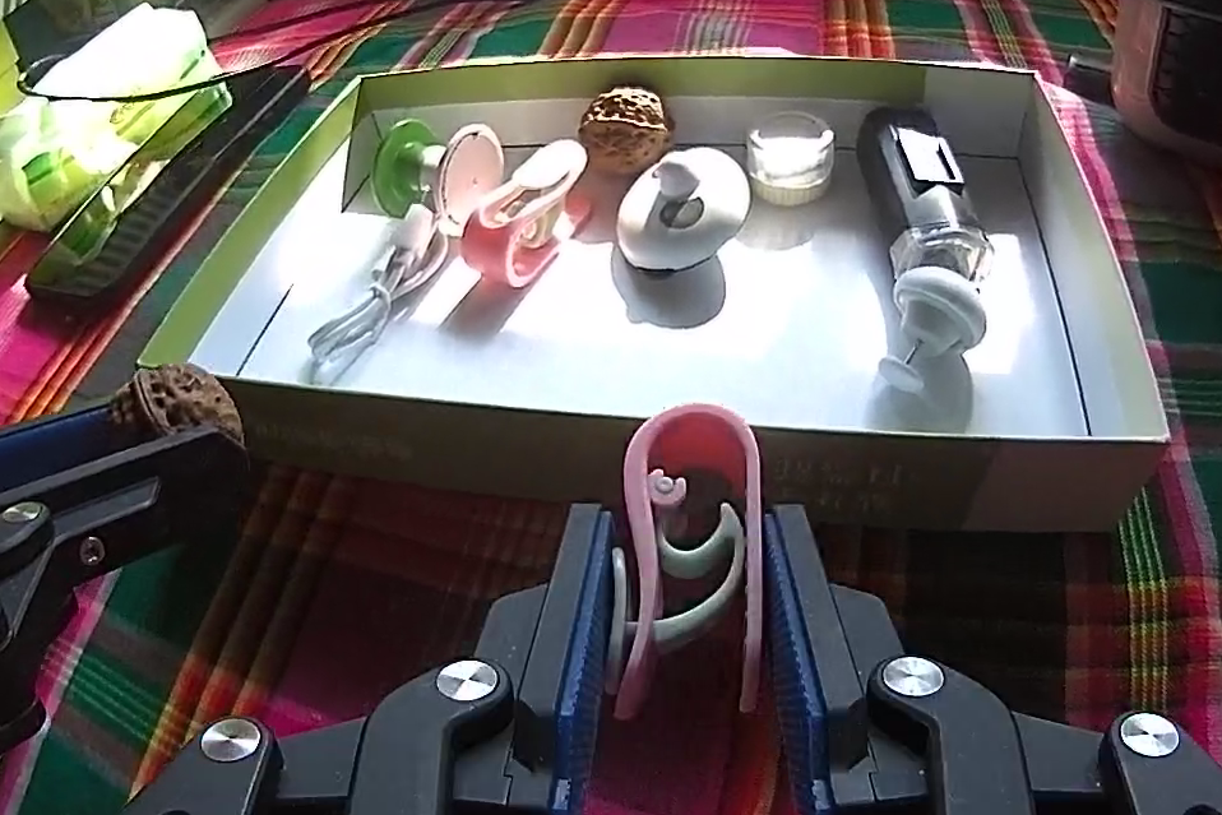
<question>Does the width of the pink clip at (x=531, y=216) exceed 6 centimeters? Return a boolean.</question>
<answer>false</answer>
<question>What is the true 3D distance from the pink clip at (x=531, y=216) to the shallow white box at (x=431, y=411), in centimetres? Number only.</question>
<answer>8</answer>
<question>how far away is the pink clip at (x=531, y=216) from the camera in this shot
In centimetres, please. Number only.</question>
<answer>22</answer>
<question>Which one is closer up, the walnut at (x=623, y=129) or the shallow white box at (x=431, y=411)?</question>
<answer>shallow white box</answer>
